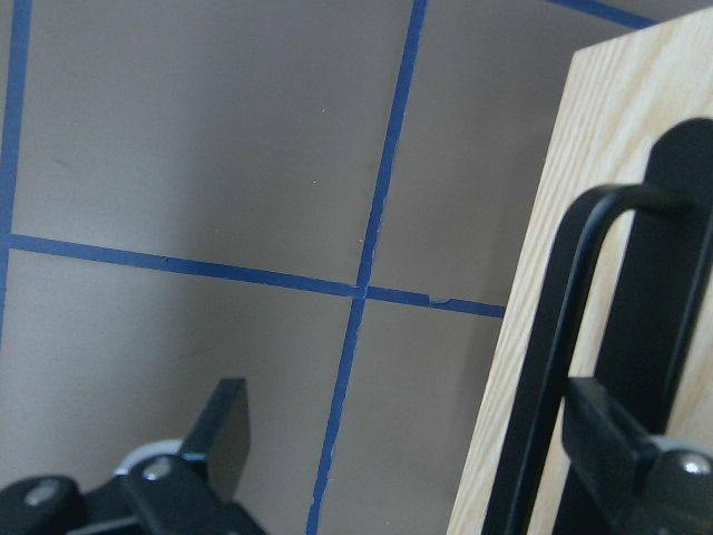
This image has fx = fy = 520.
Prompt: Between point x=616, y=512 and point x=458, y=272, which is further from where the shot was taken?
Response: point x=458, y=272

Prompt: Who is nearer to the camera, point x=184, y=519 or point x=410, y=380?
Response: point x=184, y=519

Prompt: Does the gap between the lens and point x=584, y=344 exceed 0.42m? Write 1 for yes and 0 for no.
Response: 0

